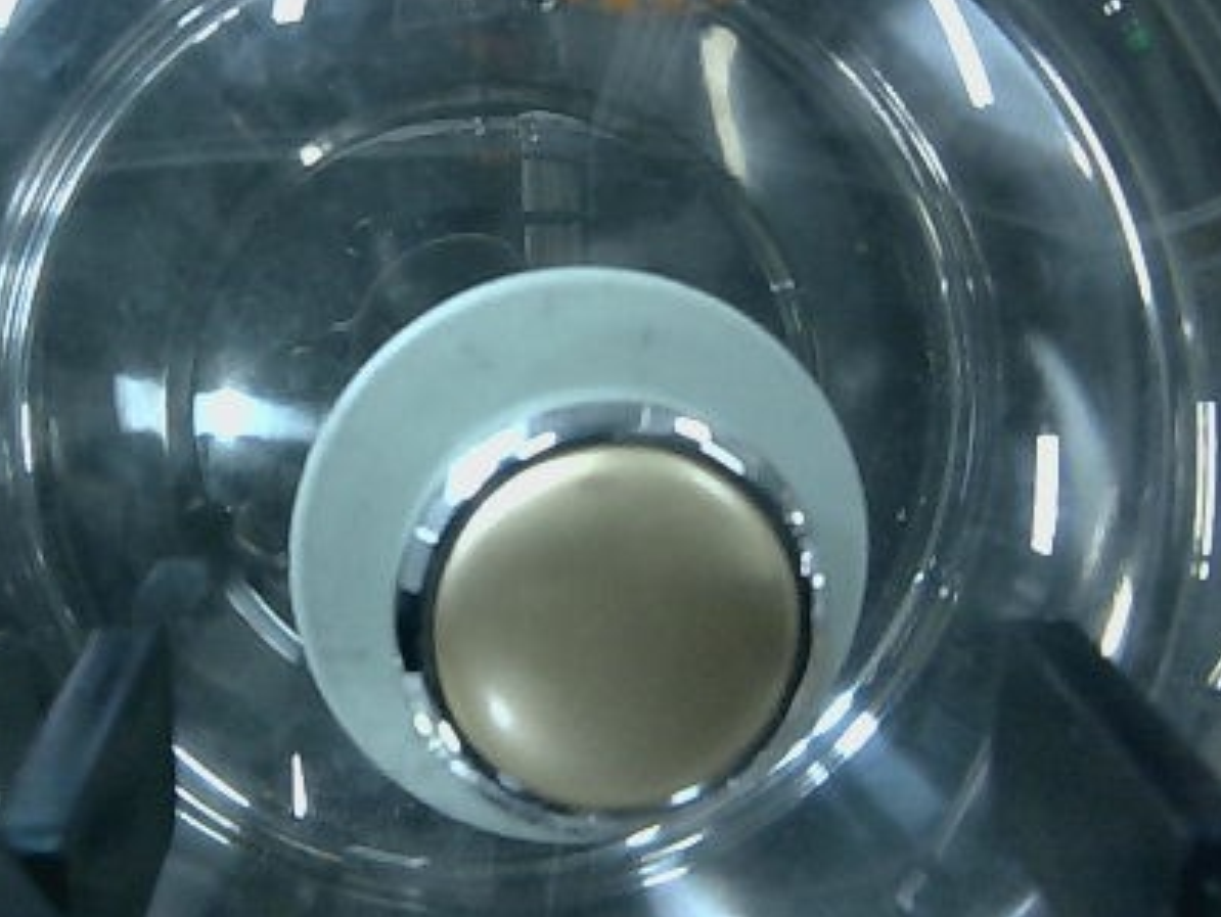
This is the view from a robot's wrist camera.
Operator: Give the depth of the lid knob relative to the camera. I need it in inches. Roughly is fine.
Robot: roughly 5 inches
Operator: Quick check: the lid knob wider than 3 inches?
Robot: no
